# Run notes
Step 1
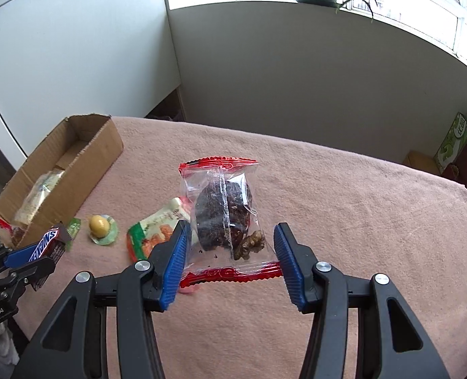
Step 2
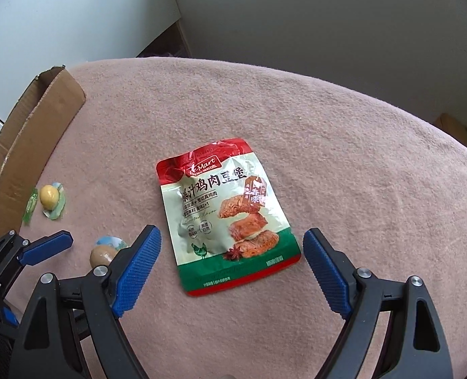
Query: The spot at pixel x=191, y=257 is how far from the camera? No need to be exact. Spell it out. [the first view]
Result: ten centimetres
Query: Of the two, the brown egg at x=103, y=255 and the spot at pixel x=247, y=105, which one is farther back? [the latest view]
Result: the spot at pixel x=247, y=105
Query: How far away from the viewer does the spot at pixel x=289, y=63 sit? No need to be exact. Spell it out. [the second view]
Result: fifty-six centimetres
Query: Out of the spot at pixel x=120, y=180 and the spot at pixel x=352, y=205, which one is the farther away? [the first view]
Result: the spot at pixel x=120, y=180
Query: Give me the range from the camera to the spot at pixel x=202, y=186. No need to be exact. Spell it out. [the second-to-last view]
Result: twelve centimetres
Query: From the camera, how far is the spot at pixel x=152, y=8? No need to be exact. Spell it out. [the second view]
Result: forty centimetres
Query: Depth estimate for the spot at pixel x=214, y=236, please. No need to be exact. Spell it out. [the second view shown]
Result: thirteen centimetres
